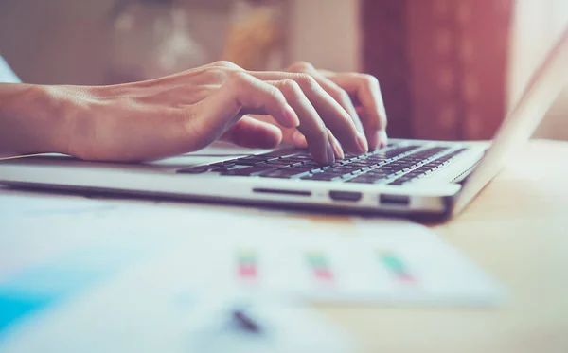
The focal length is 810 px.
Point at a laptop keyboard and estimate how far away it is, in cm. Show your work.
Position in the image: (342, 169)
Opposite edges: (180, 169), (464, 150)
Size in the image = sqrt((464 - 180)**2 + (169 - 150)**2) = 285 px
Actual size ~ 14.5 cm
Distance = focal length * actual size / size in the image = 810 * 14.5 / 285 = 41.2 cm
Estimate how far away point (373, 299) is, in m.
0.272
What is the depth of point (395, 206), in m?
0.342
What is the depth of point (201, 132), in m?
0.412
